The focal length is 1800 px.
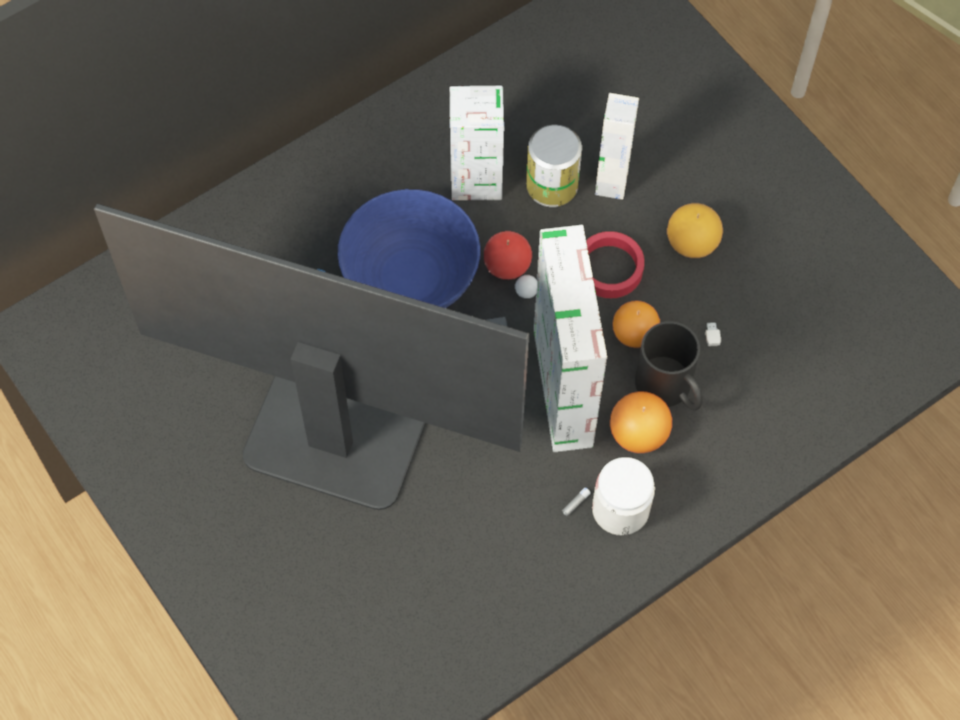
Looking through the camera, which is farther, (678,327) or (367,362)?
(678,327)

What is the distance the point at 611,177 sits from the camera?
2.569m

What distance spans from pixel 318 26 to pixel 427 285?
0.398 meters

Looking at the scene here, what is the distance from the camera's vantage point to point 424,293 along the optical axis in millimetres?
2544

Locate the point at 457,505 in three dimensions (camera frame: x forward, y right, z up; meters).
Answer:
(2.409, -0.030, -0.194)

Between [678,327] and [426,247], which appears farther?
[426,247]

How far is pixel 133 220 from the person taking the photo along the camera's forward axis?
2057mm

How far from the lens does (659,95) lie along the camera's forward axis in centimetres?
269.5

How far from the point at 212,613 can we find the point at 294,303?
47.7 cm

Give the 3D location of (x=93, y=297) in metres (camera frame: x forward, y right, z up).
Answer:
(2.543, -0.545, 0.088)

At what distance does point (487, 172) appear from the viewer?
254.8cm

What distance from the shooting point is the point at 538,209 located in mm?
2609

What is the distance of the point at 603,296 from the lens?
2544mm

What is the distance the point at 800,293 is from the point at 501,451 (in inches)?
19.25

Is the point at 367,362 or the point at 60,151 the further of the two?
the point at 60,151

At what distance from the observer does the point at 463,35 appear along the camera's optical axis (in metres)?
2.816

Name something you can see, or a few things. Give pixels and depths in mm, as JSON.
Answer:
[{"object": "monitor", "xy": [324, 357], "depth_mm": 2193}, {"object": "bowl", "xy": [411, 246], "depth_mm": 2574}]

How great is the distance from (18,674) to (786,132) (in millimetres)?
1579
